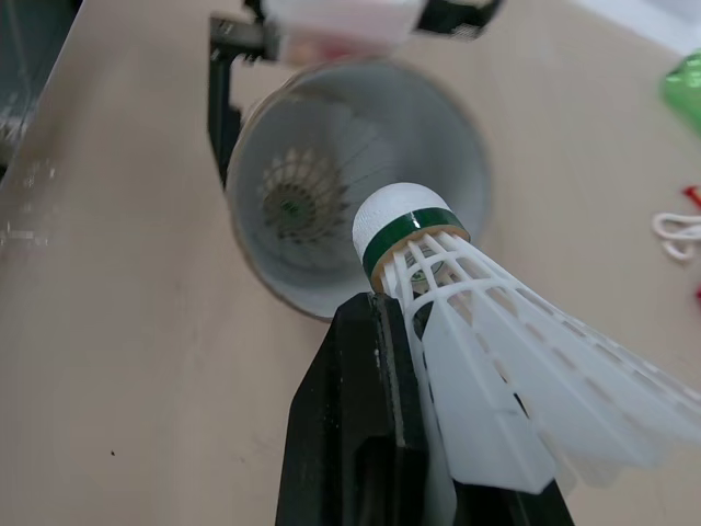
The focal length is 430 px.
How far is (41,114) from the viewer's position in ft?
0.732

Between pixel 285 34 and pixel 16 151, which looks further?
pixel 16 151

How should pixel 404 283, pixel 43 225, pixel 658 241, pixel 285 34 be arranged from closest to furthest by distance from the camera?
1. pixel 404 283
2. pixel 285 34
3. pixel 43 225
4. pixel 658 241

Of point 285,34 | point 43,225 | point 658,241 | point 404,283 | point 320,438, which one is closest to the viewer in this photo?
point 320,438

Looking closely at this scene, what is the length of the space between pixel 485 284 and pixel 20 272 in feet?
0.666

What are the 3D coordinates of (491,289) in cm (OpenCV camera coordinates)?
(2.3, 0.4, 7.3)

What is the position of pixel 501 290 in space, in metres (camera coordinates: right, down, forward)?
(0.025, 0.005, 0.073)

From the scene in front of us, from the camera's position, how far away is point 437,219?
0.093 m

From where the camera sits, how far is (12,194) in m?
0.199

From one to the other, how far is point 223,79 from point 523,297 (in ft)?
0.532

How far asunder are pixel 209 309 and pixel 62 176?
101mm

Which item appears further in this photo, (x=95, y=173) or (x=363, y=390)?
(x=95, y=173)

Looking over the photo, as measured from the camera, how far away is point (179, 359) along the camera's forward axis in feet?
0.624

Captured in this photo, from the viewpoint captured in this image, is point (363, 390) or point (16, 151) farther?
point (16, 151)

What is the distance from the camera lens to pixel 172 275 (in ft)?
0.679

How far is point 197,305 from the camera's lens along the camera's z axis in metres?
0.205

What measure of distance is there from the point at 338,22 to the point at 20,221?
0.175 metres

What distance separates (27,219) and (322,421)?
0.205 metres

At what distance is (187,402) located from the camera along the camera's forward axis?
0.183 m

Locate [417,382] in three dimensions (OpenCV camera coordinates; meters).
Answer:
(0.009, 0.017, 0.062)

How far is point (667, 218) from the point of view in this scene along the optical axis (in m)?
0.400

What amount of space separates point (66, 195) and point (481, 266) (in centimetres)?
21.2

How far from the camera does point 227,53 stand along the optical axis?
0.170 metres
